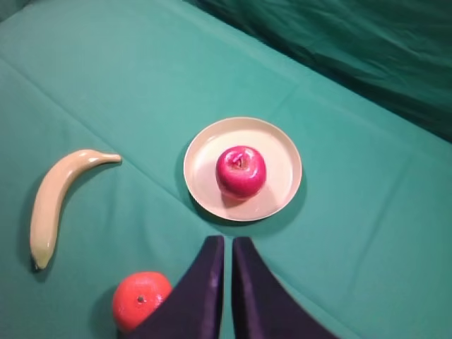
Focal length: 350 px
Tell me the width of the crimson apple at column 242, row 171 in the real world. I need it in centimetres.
That'd be about 7.1 centimetres.

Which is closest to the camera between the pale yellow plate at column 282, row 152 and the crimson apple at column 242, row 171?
The crimson apple is the nearer one.

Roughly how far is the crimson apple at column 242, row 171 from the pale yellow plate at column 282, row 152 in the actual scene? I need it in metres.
Roughly 0.117 metres in a straight line.

